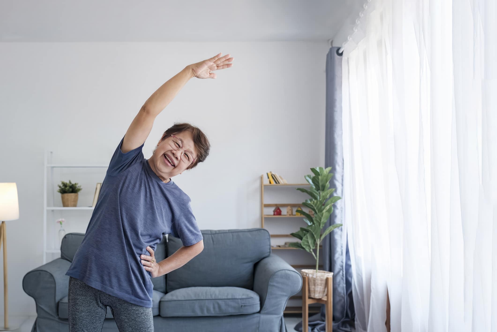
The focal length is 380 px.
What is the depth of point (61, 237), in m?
3.848
